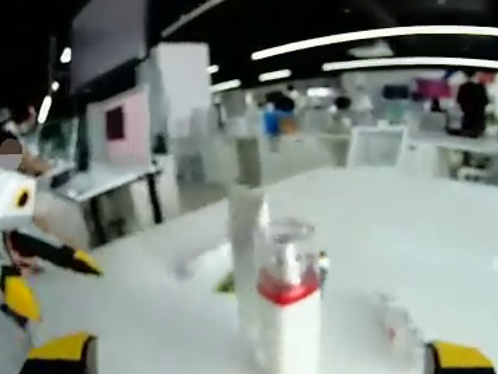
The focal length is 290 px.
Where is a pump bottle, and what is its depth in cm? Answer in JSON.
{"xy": [287, 311], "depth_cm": 19.2}
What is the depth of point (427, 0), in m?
2.630
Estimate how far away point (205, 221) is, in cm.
71.2
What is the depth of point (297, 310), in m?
0.194
